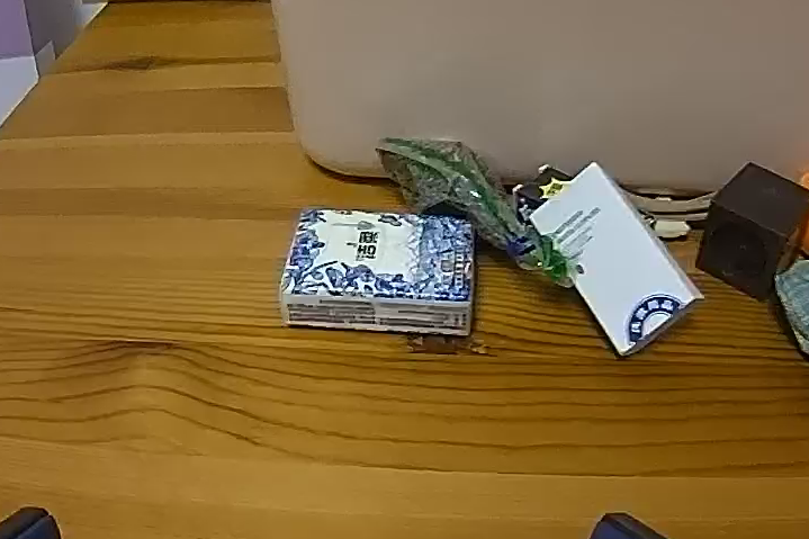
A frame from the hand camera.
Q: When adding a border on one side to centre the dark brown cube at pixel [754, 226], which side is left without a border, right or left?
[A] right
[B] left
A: B
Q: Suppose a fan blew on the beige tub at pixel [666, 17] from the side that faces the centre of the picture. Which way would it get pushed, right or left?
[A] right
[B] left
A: A
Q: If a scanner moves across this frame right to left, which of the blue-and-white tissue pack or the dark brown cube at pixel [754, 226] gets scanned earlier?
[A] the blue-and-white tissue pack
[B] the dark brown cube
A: B
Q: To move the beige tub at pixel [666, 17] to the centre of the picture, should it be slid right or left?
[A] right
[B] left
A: B
